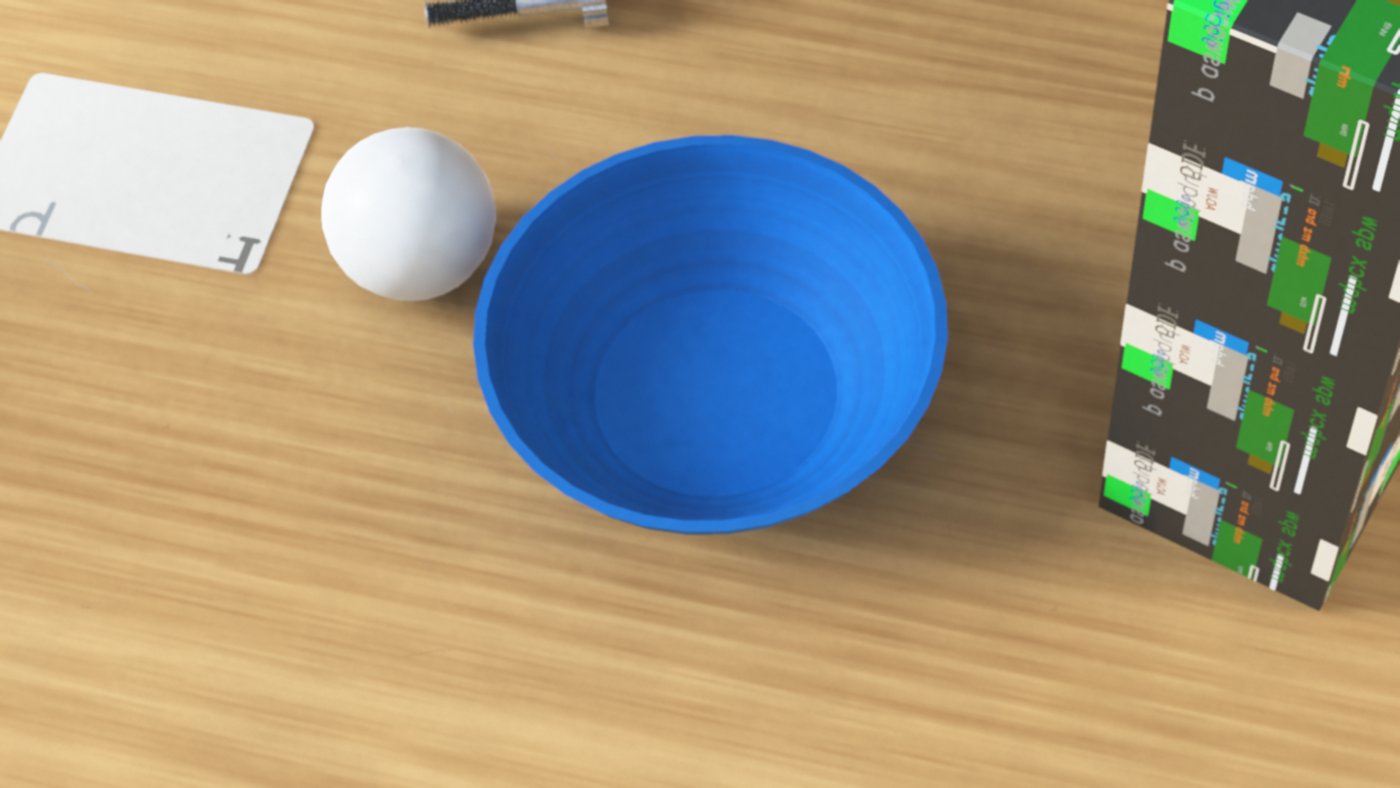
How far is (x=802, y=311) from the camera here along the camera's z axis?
724mm

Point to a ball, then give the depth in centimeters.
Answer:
(409, 214), 70.3 centimeters

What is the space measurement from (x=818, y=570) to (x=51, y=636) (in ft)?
0.636

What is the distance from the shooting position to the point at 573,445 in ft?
2.290

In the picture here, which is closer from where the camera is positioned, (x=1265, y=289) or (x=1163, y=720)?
(x=1265, y=289)

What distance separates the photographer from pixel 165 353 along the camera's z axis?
73.4 cm

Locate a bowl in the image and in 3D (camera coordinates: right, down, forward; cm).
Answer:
(710, 334), at (0.3, -1.6, 72.3)

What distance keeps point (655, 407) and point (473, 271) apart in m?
0.061

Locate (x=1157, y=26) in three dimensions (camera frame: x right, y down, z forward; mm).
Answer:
(129, -104, 775)

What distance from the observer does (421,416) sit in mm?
719

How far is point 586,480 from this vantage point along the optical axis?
26.98 inches

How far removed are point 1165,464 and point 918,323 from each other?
2.95 inches

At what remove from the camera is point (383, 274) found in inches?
27.99

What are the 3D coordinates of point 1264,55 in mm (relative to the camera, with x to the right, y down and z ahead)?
(108, -65, 524)

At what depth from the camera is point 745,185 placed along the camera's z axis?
2.370 feet

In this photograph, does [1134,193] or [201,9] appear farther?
[201,9]

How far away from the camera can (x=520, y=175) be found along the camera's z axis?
759 millimetres

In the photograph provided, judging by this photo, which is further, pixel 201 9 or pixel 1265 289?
pixel 201 9

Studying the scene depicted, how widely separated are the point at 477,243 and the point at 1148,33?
20.3 centimetres
